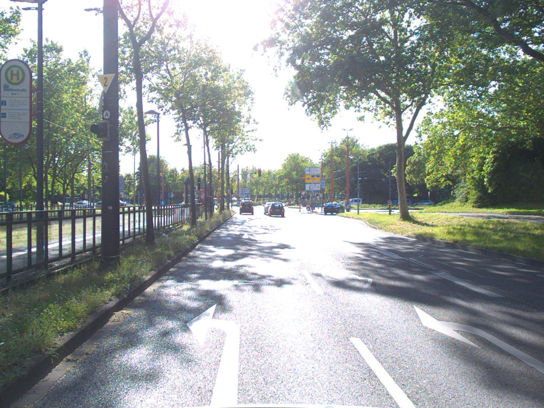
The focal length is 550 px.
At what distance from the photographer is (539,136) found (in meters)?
36.9

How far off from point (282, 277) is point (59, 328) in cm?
624

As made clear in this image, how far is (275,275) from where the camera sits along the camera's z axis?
1169 centimetres

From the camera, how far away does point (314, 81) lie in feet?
96.4

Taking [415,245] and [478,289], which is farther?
[415,245]

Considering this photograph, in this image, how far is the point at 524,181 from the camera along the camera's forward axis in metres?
42.1

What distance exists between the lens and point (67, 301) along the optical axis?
23.1ft

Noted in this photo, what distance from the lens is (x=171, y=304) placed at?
8321 mm

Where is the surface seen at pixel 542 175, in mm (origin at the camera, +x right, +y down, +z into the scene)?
(19950, -2016, 40965)

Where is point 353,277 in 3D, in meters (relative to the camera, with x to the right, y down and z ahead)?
(1.65, 1.44, 11.24)

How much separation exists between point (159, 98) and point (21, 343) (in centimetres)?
2123

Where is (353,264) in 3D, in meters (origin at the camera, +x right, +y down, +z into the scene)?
(2.04, 1.44, 13.75)

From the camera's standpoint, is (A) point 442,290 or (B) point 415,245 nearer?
(A) point 442,290

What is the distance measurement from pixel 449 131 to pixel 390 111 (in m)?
5.46

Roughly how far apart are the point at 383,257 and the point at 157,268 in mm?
7170

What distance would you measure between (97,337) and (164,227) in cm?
1583

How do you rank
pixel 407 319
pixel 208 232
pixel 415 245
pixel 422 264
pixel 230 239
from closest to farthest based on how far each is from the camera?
pixel 407 319, pixel 422 264, pixel 415 245, pixel 230 239, pixel 208 232

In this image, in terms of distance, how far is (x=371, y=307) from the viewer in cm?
827

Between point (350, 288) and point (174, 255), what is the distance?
5.35 m

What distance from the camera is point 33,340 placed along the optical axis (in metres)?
5.09

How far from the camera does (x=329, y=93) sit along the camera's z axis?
113 feet

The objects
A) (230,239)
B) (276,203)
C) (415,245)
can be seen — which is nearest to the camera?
(415,245)

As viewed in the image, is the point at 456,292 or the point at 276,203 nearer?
the point at 456,292
